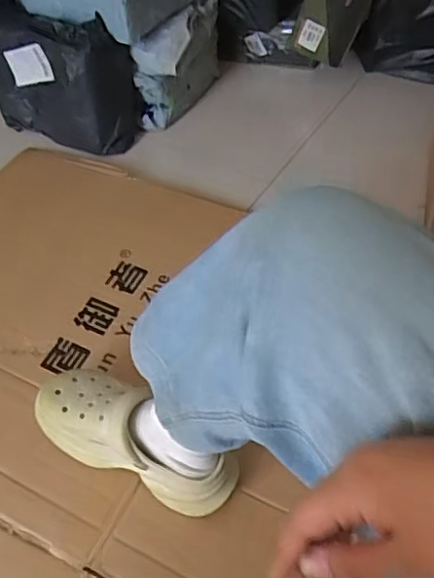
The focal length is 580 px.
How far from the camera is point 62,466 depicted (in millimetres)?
789

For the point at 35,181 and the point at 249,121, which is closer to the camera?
the point at 35,181

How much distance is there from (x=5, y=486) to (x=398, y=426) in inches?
23.81

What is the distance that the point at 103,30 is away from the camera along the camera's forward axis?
42.62 inches

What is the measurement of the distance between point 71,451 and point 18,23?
33.46 inches

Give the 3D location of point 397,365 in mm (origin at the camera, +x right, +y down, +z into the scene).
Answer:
(105, 44, 347)

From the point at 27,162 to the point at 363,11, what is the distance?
0.788 meters

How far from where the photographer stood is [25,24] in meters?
1.118

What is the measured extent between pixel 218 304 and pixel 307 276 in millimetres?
108

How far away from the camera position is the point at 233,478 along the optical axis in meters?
0.746

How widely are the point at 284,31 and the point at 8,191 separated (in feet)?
2.444

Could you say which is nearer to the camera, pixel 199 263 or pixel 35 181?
pixel 199 263

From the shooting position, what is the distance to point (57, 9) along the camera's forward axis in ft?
3.704

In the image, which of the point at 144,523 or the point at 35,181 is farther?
the point at 35,181

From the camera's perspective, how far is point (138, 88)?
1206mm

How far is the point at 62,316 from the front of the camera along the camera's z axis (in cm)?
94.0

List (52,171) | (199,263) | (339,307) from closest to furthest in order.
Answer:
(339,307), (199,263), (52,171)

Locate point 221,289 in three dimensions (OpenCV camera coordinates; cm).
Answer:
(0.3, 0.0, 45.4)

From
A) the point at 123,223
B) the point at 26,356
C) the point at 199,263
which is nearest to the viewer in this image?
the point at 199,263

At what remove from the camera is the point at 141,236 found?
1.059 meters

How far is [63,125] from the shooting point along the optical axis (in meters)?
1.216

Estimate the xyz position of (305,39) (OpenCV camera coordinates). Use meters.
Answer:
(0.195, -0.553, 1.261)

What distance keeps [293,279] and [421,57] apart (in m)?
1.157
